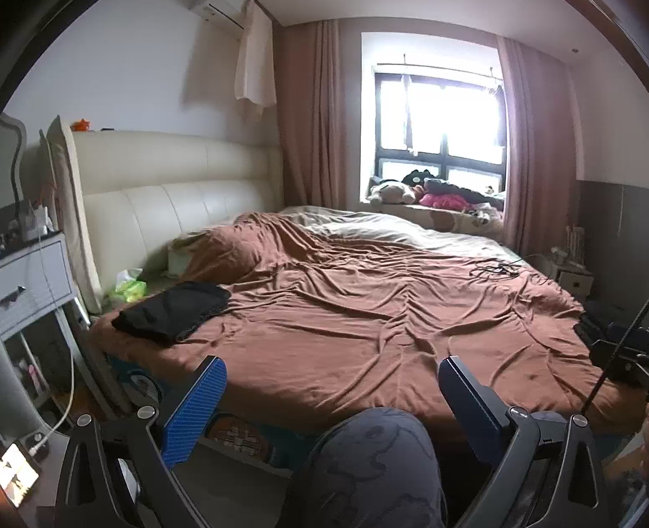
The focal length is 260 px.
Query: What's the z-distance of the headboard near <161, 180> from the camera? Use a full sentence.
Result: Measured from the camera, the headboard near <161, 180> is 97.2 cm away.
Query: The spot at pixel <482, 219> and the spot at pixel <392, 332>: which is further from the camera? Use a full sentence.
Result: Comparing the spot at pixel <482, 219> with the spot at pixel <392, 332>, the object at greater depth is the spot at pixel <482, 219>.
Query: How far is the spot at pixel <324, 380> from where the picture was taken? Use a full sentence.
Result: The spot at pixel <324, 380> lies at roughly 42.9 cm from the camera.
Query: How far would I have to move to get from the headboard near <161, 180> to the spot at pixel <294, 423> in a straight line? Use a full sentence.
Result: The distance of the headboard near <161, 180> from the spot at pixel <294, 423> is about 113.5 cm.
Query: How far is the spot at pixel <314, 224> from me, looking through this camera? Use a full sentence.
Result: The spot at pixel <314, 224> has a depth from the camera of 150.2 cm.
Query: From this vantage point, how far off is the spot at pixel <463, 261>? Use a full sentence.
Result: The camera sees the spot at pixel <463, 261> at a depth of 110.8 cm.
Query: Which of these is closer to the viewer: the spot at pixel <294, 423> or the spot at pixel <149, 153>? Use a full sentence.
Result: Between the spot at pixel <294, 423> and the spot at pixel <149, 153>, the lens is nearest to the spot at pixel <294, 423>.
